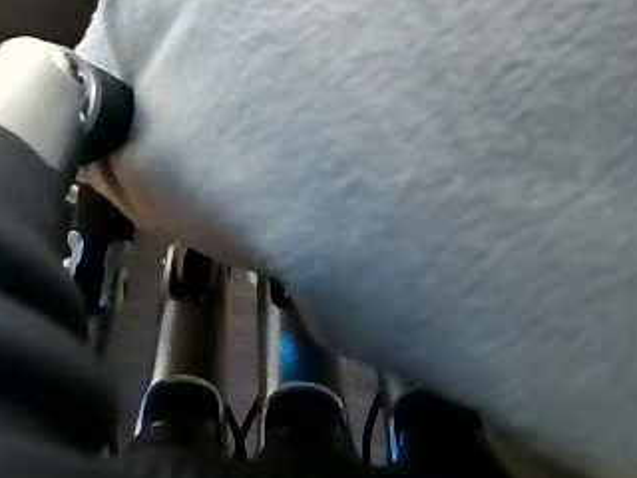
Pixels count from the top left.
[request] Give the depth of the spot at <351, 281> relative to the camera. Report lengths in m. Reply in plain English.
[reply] Measured from the camera, the spot at <351, 281> is 0.07 meters away.
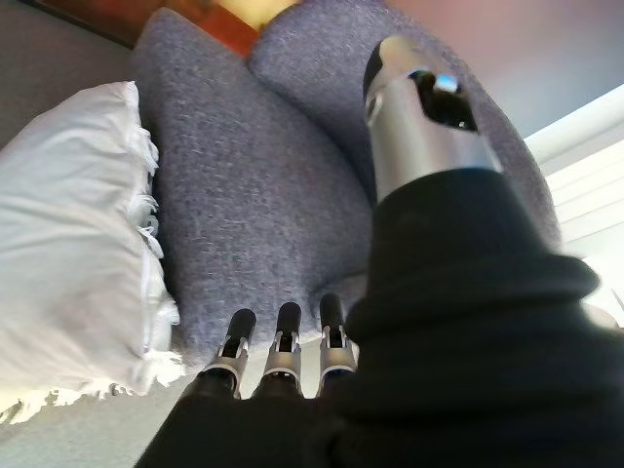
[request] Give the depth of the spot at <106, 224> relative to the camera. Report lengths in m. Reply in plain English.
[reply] Measured from the camera, the spot at <106, 224> is 0.31 meters away.
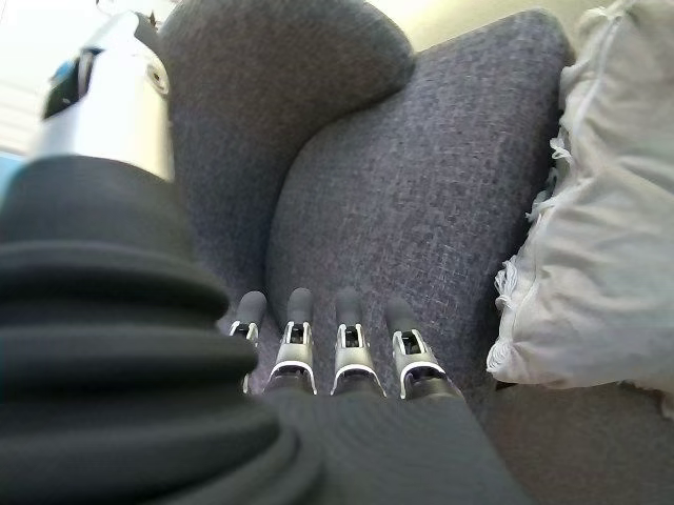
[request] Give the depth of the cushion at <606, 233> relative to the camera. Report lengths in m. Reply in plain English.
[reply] Measured from the camera, the cushion at <606, 233> is 0.27 meters away.
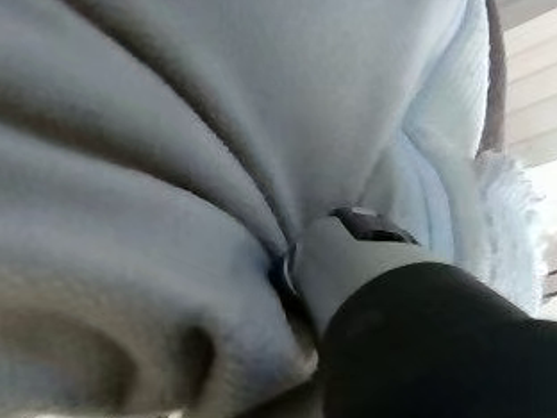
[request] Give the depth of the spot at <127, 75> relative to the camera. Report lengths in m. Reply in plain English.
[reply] Measured from the camera, the spot at <127, 75> is 0.09 meters away.
